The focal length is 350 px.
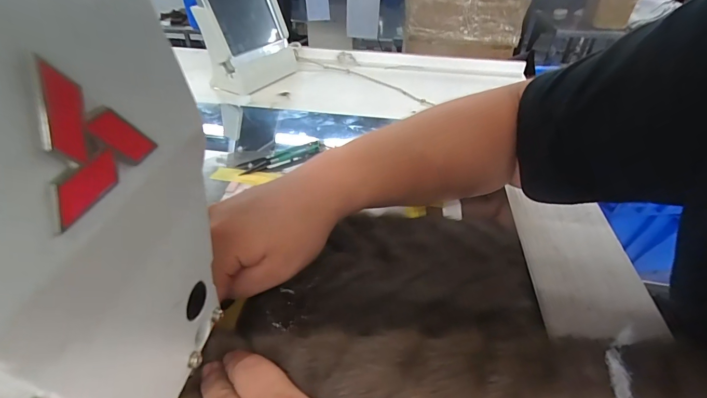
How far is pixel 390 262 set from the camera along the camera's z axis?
12.06 inches

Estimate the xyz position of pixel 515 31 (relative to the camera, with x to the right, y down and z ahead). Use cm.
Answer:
(78.7, -81.5, 170.9)

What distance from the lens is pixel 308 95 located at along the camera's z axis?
63.2 cm

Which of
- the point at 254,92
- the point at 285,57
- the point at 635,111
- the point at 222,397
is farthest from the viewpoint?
the point at 285,57

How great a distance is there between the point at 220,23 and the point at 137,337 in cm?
58.3

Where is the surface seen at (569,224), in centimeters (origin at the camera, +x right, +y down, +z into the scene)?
(24.3, 2.8, 39.3)

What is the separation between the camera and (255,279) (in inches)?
9.48

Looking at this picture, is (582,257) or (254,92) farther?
(254,92)

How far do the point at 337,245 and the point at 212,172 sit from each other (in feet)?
0.653

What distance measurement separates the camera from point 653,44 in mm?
256

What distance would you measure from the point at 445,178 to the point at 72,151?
0.945ft

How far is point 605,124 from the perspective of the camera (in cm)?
28.8

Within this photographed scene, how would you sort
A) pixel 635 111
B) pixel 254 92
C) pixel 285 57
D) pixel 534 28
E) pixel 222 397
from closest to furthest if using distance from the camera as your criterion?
pixel 222 397 → pixel 635 111 → pixel 254 92 → pixel 285 57 → pixel 534 28

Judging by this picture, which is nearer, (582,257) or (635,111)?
(635,111)

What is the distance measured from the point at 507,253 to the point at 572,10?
236.0 cm

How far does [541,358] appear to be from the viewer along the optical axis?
21.0cm

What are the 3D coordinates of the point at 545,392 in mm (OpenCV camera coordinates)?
(110, 110, 200)

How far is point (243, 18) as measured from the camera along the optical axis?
0.608 metres

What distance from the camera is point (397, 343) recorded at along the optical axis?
21.0 centimetres

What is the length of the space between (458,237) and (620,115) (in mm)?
163

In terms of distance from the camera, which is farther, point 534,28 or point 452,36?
point 534,28

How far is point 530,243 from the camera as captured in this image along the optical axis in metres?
0.373

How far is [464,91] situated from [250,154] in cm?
46.4
